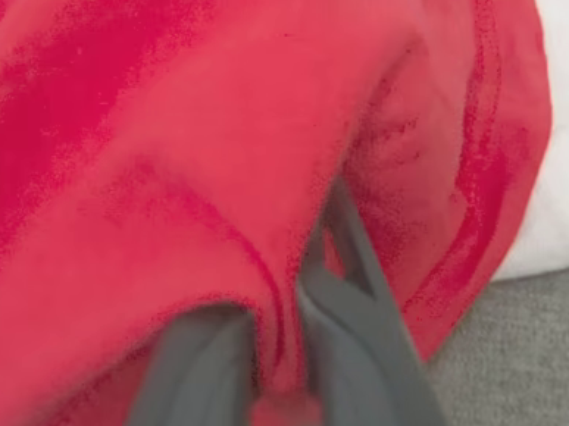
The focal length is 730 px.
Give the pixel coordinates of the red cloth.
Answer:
(75,146)

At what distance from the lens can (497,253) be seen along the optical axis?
148 millimetres

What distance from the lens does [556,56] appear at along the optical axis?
0.18m

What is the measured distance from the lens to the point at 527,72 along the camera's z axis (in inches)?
6.63

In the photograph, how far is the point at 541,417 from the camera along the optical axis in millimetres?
139

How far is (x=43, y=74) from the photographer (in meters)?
0.11

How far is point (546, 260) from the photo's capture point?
0.502ft
